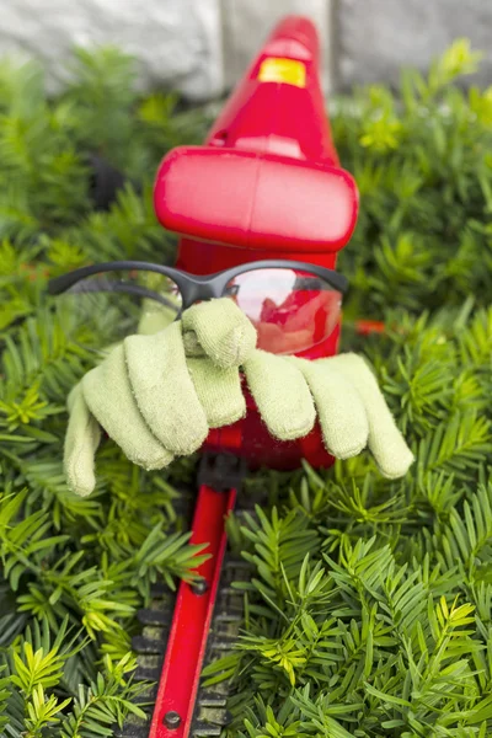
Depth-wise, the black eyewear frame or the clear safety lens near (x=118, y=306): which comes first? The black eyewear frame.
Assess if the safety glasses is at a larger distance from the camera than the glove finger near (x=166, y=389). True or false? True.
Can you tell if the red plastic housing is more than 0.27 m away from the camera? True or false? True.
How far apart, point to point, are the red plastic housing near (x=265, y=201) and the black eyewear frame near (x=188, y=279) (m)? Around 0.05 m.
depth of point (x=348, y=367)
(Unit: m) Around 0.57 m.
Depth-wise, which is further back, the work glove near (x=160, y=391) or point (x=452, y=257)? Point (x=452, y=257).
